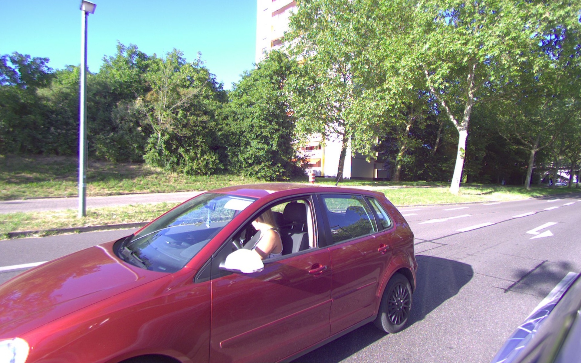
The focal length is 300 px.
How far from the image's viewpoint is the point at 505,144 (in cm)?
4689

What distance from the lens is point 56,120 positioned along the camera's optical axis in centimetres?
1818

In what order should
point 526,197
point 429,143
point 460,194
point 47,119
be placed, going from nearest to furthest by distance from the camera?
point 47,119 < point 460,194 < point 526,197 < point 429,143

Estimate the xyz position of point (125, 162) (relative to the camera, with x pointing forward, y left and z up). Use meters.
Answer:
(18.95, 10.15, 0.94)

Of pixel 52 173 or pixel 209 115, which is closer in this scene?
pixel 52 173

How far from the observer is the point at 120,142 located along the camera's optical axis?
63.0ft

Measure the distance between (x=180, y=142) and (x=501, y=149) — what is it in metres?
57.6

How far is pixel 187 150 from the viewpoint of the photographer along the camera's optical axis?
66.7ft

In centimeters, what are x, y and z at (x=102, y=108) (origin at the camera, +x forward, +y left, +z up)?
(2031, 1243, 452)

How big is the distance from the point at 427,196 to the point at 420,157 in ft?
71.8

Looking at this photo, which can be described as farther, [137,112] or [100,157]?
[137,112]

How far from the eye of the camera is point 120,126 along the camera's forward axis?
19534mm

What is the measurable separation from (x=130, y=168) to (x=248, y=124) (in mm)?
8409

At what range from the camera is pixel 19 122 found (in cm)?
1690

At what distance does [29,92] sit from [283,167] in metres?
16.7

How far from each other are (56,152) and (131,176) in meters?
5.05

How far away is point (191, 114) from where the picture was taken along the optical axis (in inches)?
855

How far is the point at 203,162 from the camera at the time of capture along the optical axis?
20.1 m

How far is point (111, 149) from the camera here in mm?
18377

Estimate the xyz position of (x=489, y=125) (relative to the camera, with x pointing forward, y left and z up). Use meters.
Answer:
(41.84, -28.31, 7.04)

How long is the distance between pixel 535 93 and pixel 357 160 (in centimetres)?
2559

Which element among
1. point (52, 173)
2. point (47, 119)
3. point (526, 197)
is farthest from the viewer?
point (526, 197)

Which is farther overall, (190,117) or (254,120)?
(254,120)
